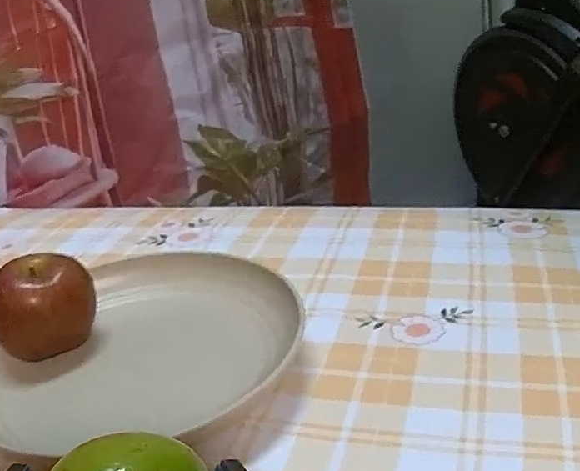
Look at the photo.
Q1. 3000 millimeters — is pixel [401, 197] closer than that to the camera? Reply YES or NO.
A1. YES.

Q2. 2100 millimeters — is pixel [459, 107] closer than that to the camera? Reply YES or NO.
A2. YES.

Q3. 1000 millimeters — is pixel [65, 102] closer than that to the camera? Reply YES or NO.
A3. YES.

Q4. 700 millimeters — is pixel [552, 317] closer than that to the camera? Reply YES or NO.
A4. YES.

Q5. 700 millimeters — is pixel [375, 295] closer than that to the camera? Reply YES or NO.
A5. YES.

